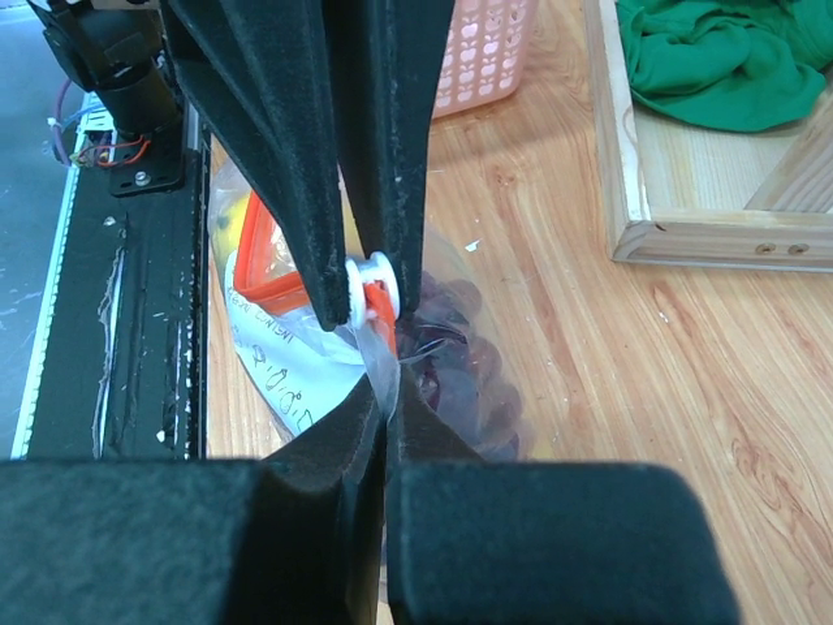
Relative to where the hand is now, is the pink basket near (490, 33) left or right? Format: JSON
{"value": "right"}
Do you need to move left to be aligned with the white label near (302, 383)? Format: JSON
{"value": true}
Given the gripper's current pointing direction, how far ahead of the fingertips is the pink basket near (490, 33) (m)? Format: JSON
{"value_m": 0.362}
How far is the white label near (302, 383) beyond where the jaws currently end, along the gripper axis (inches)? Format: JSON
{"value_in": 0.6}
